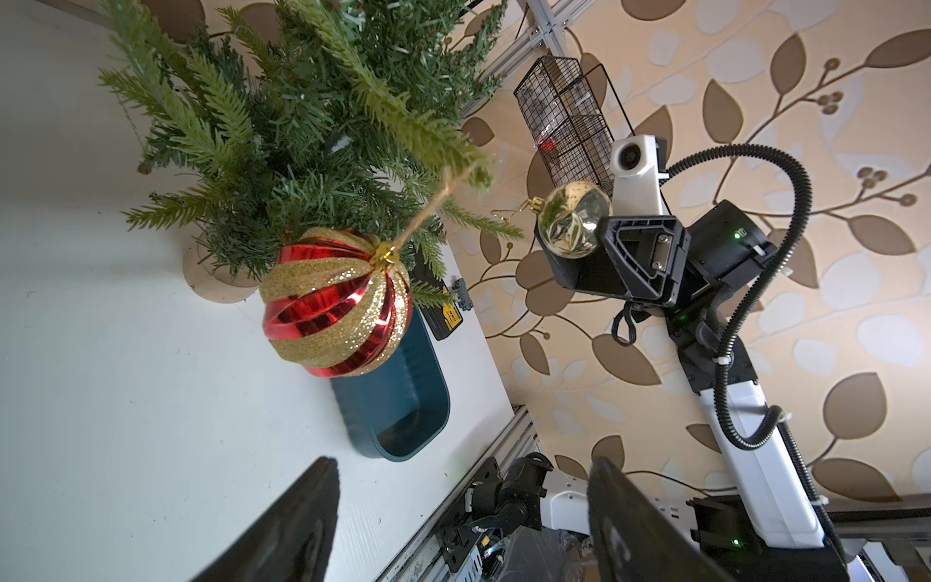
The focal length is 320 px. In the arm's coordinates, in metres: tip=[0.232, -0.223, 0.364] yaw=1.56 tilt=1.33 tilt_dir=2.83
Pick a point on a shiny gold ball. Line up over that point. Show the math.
Shiny gold ball: at (577, 204)
Going straight down, the gripper lands at: (128, 549)
Offset right in the picture ≈ 0.091 m
Offset up in the picture ≈ 0.190 m
Picture right, in the arm's axes = (cos(yaw), sin(yaw)) = (cos(1.56), sin(1.56)) = (0.011, 1.000)
Picture up, in the arm's axes = (-sin(yaw), cos(yaw)) = (-1.000, 0.011)
Move = offset right × picture right + offset up × picture up = 0.091 × (0.011, 1.000) + 0.190 × (-1.000, 0.011) = (-0.189, 0.093) m
Goal = tip + move = (0.232, -0.223) + (-0.189, 0.093) = (0.043, -0.130) m
Distance to move = √((-0.189)² + 0.093²) = 0.211 m
Lined up before moving (within 0.02 m)? 0.211 ≥ 0.02, so no
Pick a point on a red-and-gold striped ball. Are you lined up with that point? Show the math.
Red-and-gold striped ball: at (334, 296)
Going straight down, the gripper lands at: (128, 549)
Offset right in the picture ≈ -0.030 m (measured in the arm's xy plane; from this camera angle, the point appears right of the landing spot)
Offset up in the picture ≈ 0.073 m
Picture right, in the arm's axes = (cos(yaw), sin(yaw)) = (cos(1.56), sin(1.56)) = (0.011, 1.000)
Picture up, in the arm's axes = (-sin(yaw), cos(yaw)) = (-1.000, 0.011)
Move = offset right × picture right + offset up × picture up = -0.030 × (0.011, 1.000) + 0.073 × (-1.000, 0.011) = (-0.073, -0.029) m
Goal = tip + move = (0.232, -0.223) + (-0.073, -0.029) = (0.159, -0.252) m
Distance to move = √((-0.073)² + (-0.029)²) = 0.079 m
Lined up (within 0.02 m)? 0.079 ≥ 0.02, so no
